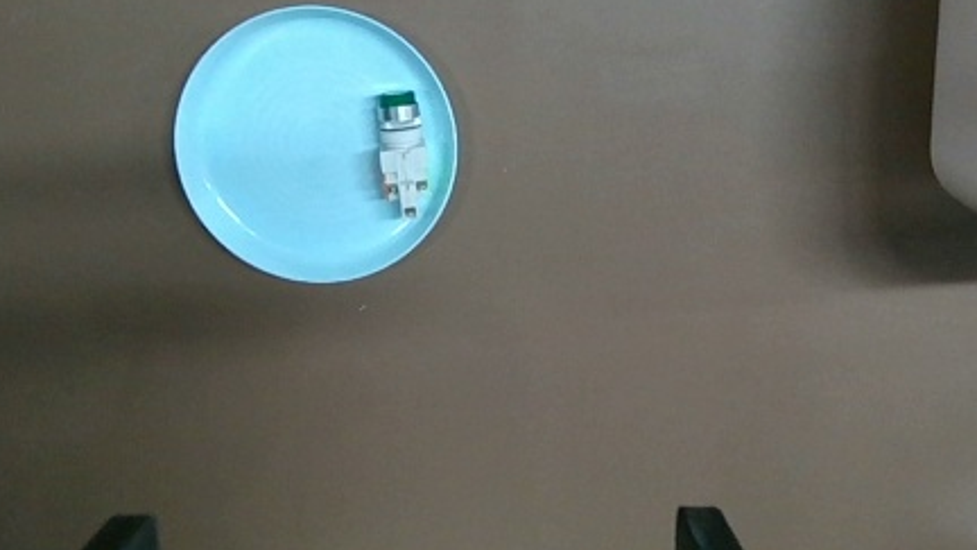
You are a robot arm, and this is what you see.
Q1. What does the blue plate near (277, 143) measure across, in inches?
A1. Around 7 in across.

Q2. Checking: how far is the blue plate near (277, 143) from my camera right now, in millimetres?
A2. I'd estimate 585 mm.

